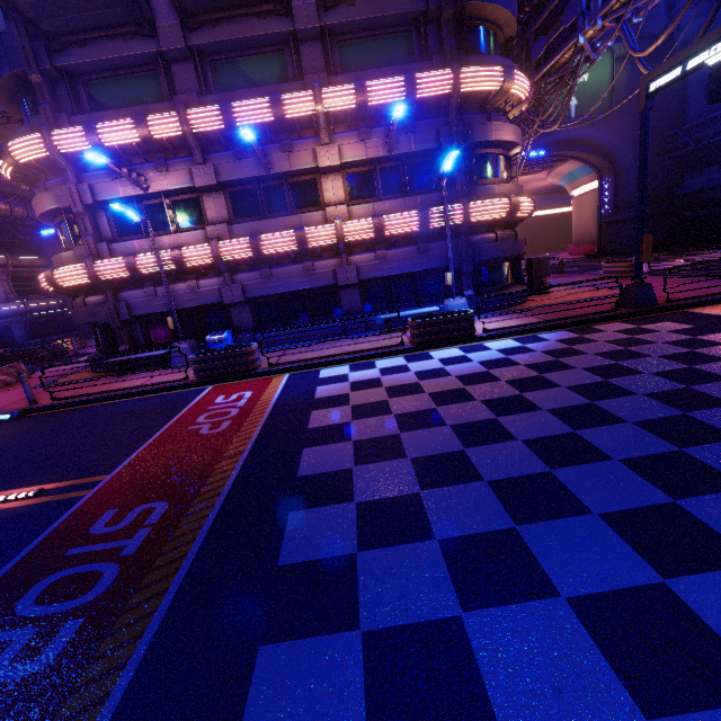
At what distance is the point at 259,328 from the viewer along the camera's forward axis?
54.5 feet

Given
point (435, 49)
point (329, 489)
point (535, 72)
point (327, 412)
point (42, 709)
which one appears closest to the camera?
point (42, 709)

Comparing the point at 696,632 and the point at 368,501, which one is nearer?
the point at 696,632

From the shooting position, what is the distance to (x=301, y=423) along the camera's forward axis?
7.92 metres

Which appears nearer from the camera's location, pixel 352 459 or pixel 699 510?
pixel 699 510

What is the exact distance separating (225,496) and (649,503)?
5.61 metres

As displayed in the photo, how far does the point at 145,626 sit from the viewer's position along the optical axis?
3.57 metres

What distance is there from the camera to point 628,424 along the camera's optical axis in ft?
19.1

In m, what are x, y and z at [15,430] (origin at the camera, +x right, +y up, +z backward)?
(-10.18, -2.08, -10.63)

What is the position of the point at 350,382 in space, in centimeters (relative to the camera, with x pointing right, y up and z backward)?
(-27, -62, -1019)

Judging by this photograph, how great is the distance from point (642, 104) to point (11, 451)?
20606mm

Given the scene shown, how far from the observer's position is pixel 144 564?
4410 mm

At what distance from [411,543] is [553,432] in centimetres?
332

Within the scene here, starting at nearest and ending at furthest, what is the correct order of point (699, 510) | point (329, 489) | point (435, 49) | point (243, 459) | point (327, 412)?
1. point (699, 510)
2. point (329, 489)
3. point (243, 459)
4. point (327, 412)
5. point (435, 49)

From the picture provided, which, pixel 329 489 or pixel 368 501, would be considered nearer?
pixel 368 501

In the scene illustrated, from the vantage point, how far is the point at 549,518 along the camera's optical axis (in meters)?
4.13

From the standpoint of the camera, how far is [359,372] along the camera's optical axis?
11023 mm

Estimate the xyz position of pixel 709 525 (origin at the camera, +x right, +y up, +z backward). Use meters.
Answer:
(3.59, -1.70, -3.71)

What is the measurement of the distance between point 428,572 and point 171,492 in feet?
14.5

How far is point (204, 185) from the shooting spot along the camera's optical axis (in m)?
14.5

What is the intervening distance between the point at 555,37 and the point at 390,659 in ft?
81.6

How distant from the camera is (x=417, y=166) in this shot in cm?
1541

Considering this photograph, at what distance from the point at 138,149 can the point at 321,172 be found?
700 cm
